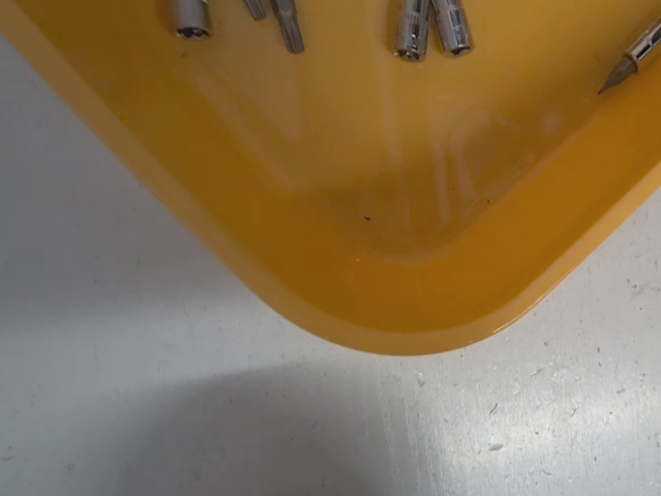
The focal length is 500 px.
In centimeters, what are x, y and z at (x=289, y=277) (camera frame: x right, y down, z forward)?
(-0.8, 0.7, 13.5)

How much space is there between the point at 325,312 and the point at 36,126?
0.120 metres

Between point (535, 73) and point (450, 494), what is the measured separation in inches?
6.39

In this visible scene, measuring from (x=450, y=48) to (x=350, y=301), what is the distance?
0.095m

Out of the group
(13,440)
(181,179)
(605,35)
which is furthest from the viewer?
(13,440)

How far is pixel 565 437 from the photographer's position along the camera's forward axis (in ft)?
0.644

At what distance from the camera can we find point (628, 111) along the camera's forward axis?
162mm

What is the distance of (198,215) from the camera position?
0.415 ft

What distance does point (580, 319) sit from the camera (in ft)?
0.627

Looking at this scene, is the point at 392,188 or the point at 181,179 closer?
the point at 181,179

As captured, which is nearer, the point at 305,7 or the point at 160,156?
the point at 160,156

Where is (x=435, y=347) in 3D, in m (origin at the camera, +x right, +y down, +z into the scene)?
(0.027, 0.024, 0.127)

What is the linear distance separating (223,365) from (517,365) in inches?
4.31

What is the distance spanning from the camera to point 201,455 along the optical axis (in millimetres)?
201

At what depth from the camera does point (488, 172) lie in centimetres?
18.5

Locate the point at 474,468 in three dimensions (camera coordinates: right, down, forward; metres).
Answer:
(0.058, 0.085, 0.199)

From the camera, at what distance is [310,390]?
0.197 m

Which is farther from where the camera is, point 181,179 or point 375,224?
point 375,224

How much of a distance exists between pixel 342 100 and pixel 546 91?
7.9cm

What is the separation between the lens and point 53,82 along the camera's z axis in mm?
124

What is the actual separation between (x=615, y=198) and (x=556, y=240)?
2.0cm

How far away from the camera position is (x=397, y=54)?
0.181m

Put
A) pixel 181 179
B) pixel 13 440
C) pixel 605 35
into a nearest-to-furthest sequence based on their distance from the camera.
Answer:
pixel 181 179, pixel 605 35, pixel 13 440
